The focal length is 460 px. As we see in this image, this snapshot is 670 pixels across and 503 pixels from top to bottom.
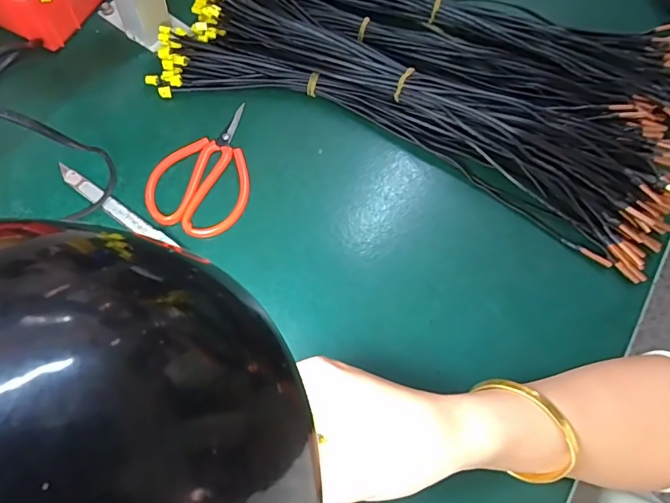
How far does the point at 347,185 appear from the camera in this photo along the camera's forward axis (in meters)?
0.359

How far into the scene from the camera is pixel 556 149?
0.351 m

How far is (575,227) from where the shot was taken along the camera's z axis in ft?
1.192

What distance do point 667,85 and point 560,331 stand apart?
221mm

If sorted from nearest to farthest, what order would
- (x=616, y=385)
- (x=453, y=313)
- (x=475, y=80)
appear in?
(x=616, y=385)
(x=453, y=313)
(x=475, y=80)

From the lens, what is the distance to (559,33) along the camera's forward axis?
1.319 feet

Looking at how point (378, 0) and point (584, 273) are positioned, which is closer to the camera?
point (584, 273)

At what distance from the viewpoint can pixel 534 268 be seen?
0.363 m

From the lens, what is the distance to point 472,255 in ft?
1.175

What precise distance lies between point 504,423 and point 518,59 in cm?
29.6

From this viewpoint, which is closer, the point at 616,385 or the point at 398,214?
the point at 616,385

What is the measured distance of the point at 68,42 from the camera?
36.8cm

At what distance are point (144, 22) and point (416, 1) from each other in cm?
23.4

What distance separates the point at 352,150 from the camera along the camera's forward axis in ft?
1.206

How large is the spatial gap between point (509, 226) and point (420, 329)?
108mm

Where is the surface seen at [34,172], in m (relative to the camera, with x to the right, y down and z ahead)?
(-0.231, -0.060, 0.327)

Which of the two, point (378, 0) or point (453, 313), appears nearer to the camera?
point (453, 313)

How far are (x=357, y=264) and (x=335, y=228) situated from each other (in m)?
0.032

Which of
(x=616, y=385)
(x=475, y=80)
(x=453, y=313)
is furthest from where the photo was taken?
(x=475, y=80)

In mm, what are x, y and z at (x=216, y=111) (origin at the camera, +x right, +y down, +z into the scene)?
(-97, -114, 361)

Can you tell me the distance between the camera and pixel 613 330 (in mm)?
354

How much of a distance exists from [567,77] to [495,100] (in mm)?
88

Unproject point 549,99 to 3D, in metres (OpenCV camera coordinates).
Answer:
(0.174, -0.125, 0.394)
